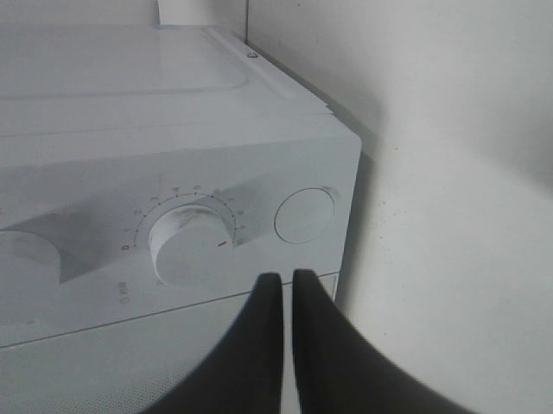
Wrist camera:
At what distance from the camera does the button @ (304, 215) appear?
22.4cm
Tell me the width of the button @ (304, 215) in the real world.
3.4cm
